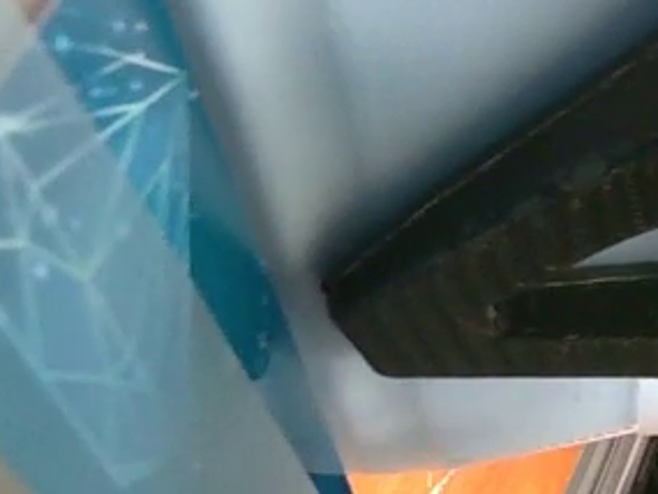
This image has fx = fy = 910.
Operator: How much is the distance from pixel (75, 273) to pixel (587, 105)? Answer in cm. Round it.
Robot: ~4cm
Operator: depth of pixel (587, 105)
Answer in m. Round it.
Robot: ~0.07m
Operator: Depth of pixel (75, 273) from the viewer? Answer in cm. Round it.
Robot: ~7cm
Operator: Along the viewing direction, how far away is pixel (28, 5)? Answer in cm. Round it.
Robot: ~7cm
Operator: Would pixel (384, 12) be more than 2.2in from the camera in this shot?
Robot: yes
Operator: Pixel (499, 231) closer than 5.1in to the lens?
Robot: yes
